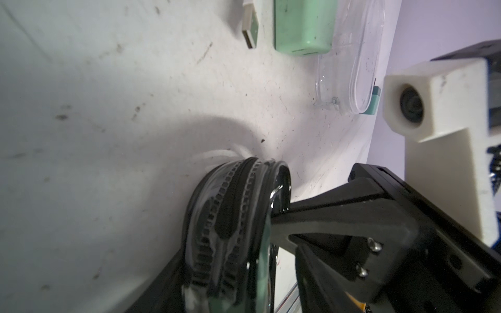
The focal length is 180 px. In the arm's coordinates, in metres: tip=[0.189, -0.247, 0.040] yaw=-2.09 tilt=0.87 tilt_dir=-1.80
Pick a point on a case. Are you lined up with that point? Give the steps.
Case: pixel (233, 225)
Going straight down, the gripper lands at: (216, 232)
Error right in the image ~ -0.016 m (as if seen from straight overhead; perspective puts the point's pixel right of the landing spot)
Error up in the image ~ 0.029 m
Image right, in the arm's axes = (cos(yaw), sin(yaw)) = (cos(-2.09), sin(-2.09)) = (-0.496, -0.868)
Image up, in the arm's axes = (-sin(yaw), cos(yaw)) = (0.868, -0.496)
Move = error right * image right + error up * image up = -0.016 * (-0.496, -0.868) + 0.029 * (0.868, -0.496) = (0.033, 0.000) m
Target = tip + move = (0.189, -0.247) + (0.033, 0.000) = (0.222, -0.247) m
Distance to move = sqrt(0.033**2 + 0.000**2) = 0.033 m
Lined up (within 0.02 m)? 0.033 >= 0.02, so no
